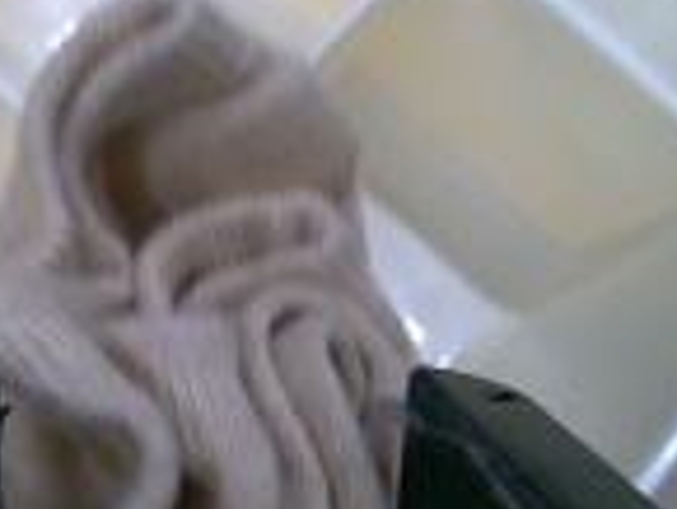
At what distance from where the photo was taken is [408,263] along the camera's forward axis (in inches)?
7.49

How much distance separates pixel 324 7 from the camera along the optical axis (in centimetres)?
19.2

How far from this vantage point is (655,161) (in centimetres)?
16.9

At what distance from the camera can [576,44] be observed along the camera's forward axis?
0.161 metres

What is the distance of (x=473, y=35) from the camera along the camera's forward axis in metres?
0.172

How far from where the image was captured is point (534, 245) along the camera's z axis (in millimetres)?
197

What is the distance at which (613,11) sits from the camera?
21.8cm

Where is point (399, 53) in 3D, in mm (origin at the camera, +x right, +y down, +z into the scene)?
(9, -34, 185)

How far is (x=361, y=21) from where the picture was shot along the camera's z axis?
0.516 feet

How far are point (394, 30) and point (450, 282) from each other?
0.045 m

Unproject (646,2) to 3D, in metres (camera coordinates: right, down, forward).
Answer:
(0.057, -0.048, 0.220)
